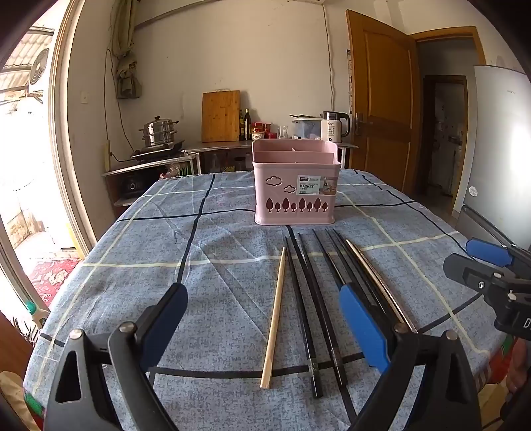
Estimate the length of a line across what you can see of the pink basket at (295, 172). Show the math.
Actual span ≈ 13.5 cm
Edge pixels: (255, 182), (337, 181)
Span in pixels = √((337 − 255)² + (182 − 181)²) = 82 px
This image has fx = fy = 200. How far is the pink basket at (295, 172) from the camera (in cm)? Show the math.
Depth = focal length × actual span / span in pixels = 200 × 13.5 / 82 = 32.9 cm
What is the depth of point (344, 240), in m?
0.300
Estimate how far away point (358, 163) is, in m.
1.429
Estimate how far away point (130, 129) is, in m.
1.348
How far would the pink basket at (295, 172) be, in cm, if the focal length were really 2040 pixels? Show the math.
Depth = focal length × actual span / span in pixels = 2040 × 13.5 / 82 = 335.9 cm
